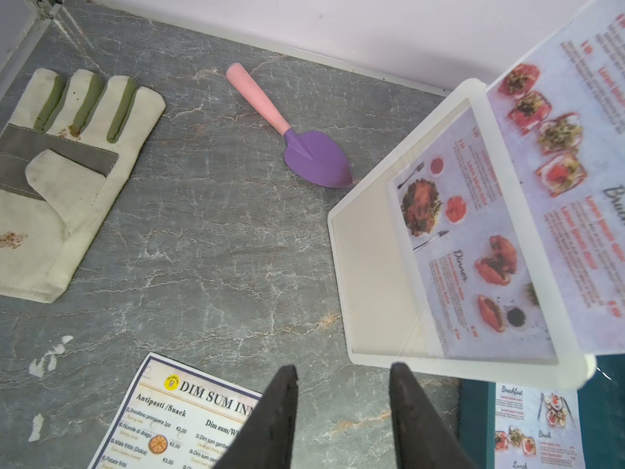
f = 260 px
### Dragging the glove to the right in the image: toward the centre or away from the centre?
toward the centre

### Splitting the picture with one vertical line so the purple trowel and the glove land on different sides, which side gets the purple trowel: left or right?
right

